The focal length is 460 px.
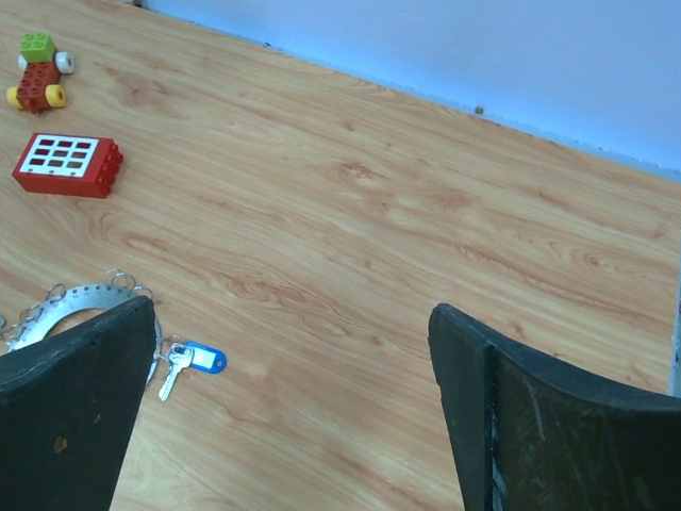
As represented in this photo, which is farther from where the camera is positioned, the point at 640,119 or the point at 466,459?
the point at 640,119

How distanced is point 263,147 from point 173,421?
326mm

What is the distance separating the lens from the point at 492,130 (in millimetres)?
589

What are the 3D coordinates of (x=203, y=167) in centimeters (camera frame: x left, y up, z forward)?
(16.3, 10.5, 53.3)

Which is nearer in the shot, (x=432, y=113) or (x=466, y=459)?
(x=466, y=459)

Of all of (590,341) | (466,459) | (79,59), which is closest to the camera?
(466,459)

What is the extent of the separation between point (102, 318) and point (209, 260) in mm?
365

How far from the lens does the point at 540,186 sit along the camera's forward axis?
55.0cm

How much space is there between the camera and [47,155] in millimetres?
487

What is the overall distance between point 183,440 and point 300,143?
0.356 metres

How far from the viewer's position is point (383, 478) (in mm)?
387

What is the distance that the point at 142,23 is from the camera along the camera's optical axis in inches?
25.83

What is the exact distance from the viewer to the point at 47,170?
0.477 metres

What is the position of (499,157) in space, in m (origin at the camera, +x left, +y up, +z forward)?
(-0.193, 0.120, 0.569)

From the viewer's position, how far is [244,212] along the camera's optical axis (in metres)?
0.507

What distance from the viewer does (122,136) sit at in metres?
0.550

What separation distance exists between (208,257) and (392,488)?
0.282m

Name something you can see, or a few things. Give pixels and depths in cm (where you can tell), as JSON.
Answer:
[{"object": "blue key", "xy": [201, 358], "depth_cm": 42.2}, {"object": "keyring", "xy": [81, 298]}]
